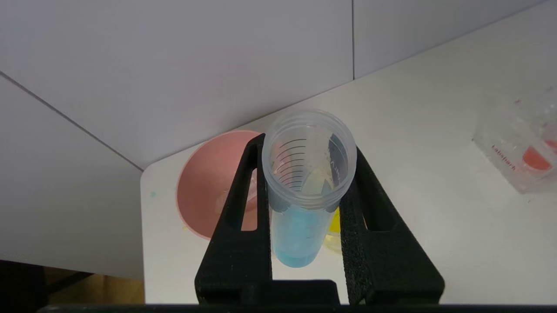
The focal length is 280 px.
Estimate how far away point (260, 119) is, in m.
0.480
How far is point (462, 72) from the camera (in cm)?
43.2
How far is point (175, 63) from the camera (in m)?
0.343
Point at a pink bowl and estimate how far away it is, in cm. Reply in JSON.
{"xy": [211, 165], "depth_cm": 40.3}
